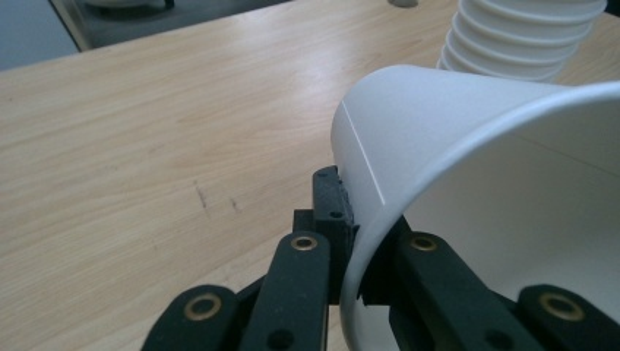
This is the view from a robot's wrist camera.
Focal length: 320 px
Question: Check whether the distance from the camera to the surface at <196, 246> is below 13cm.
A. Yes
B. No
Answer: B.

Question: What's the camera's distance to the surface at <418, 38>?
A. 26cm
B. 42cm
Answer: B.

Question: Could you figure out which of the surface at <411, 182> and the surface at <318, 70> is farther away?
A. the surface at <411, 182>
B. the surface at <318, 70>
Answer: B.

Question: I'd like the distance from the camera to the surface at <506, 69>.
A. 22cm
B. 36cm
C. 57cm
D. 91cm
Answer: A.

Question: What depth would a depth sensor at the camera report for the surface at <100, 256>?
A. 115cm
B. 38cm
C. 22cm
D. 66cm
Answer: C.

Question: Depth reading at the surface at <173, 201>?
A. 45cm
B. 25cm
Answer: B.

